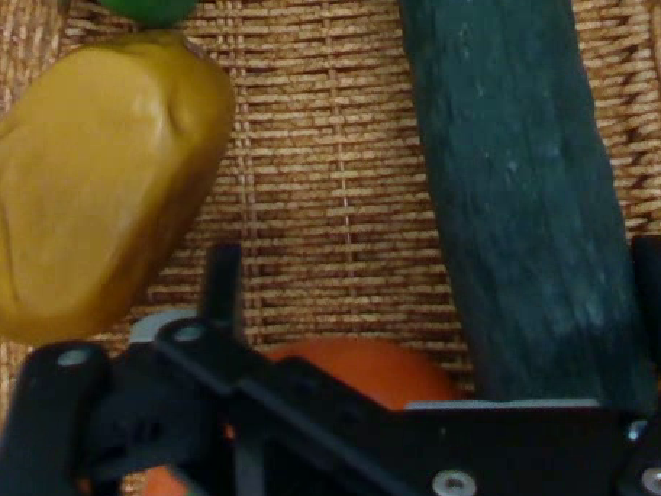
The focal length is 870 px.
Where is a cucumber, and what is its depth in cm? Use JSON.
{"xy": [516, 161], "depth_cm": 18.5}
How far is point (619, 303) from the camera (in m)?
0.18
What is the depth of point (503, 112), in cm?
18.7
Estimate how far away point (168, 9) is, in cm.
23.1
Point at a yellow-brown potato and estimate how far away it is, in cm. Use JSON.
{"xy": [94, 174], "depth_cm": 20.6}
